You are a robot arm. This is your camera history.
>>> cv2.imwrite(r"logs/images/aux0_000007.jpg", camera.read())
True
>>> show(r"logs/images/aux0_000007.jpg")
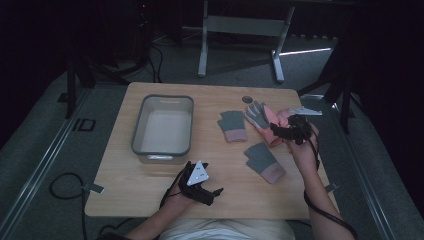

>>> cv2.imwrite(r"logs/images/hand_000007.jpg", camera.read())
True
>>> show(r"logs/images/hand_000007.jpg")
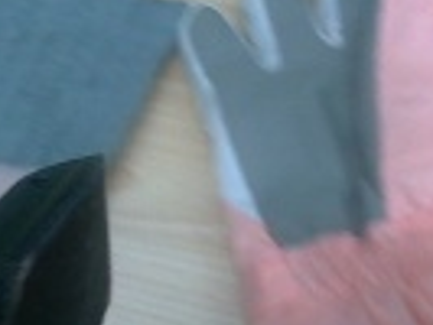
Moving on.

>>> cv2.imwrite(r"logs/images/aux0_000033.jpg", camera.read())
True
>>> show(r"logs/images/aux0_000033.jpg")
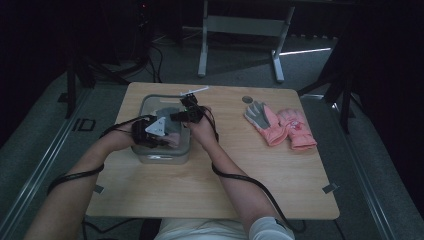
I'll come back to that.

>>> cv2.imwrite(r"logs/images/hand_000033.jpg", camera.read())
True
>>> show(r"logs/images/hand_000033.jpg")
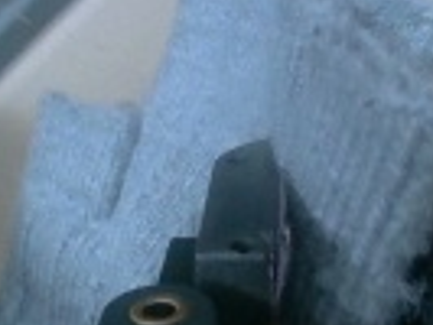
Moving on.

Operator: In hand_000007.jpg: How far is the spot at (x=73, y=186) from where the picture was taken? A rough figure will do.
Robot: 0.09 m
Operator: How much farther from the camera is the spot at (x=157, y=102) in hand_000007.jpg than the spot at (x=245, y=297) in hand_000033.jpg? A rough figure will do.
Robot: 0.21 m
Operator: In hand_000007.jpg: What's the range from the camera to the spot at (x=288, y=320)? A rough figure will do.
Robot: 0.19 m
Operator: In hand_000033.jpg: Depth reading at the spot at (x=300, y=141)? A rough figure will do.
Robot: 0.11 m
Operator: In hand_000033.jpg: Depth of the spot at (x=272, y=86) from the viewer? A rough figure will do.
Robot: 0.13 m
